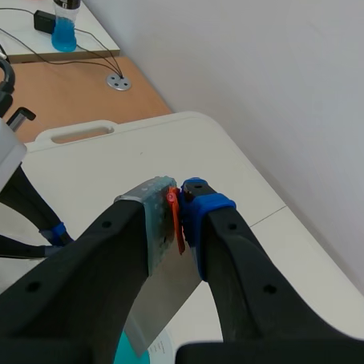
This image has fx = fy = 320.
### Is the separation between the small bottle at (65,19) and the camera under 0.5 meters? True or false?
false

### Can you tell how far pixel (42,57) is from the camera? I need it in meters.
Pixel (42,57) sits about 0.903 meters away.

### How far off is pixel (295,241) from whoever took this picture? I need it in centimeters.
Approximately 53.4 centimeters.

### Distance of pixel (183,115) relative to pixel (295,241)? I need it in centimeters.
I'd say 31.9 centimeters.

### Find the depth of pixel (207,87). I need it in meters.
The camera is 0.821 meters from pixel (207,87).

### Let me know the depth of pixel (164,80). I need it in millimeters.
Pixel (164,80) sits about 944 millimeters away.

